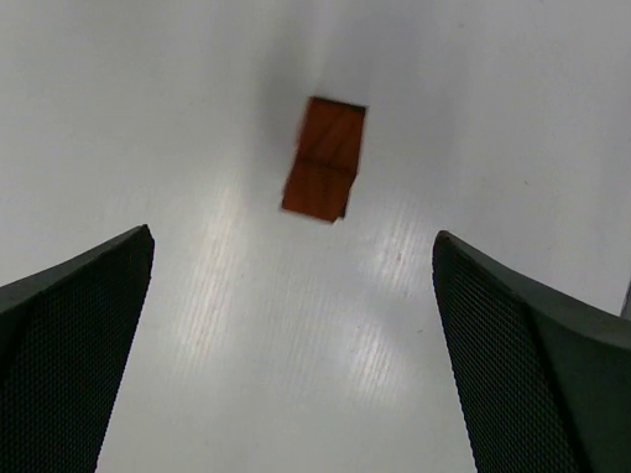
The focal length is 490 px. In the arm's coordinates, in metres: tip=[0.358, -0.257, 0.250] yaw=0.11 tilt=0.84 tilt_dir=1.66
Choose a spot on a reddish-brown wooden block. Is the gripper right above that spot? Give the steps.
Reddish-brown wooden block: at (328, 120)
Where the gripper would land: (295, 188)
Gap right in the image ≈ 0.018 m
Gap up in the image ≈ 0.043 m
Image right, in the arm's axes = (cos(yaw), sin(yaw)) = (cos(0.11), sin(0.11)) = (0.994, 0.110)
Image up, in the arm's axes = (-sin(yaw), cos(yaw)) = (-0.110, 0.994)
Move = gap right · image right + gap up · image up = 0.018 · (0.994, 0.110) + 0.043 · (-0.110, 0.994) = (0.013, 0.045) m
New position = tip + move = (0.358, -0.257) + (0.013, 0.045) = (0.371, -0.212) m
Distance to move = √(0.013² + 0.045²) = 0.047 m
Lined up (within 0.02 m)? 0.047 ≥ 0.02, so no
